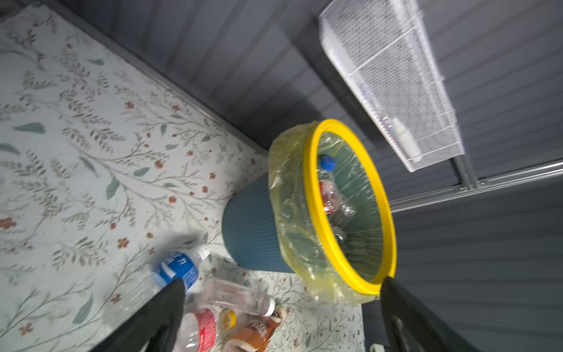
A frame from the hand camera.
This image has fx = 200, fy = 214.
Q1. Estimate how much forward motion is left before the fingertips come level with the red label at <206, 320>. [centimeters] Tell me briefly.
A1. Roughly 14.0 cm.

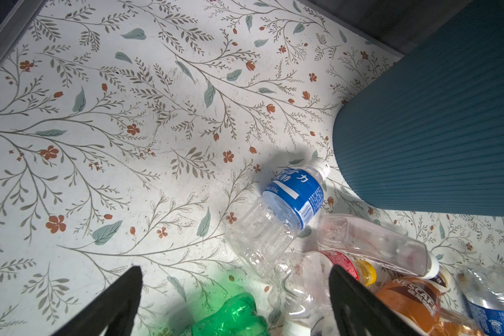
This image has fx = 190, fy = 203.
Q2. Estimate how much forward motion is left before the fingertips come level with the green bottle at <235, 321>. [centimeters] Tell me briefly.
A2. Roughly 4.7 cm.

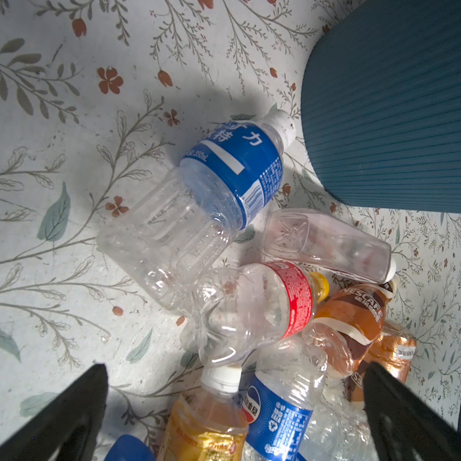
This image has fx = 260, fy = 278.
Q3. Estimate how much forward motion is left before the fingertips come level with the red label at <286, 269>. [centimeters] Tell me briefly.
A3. Roughly 11.8 cm.

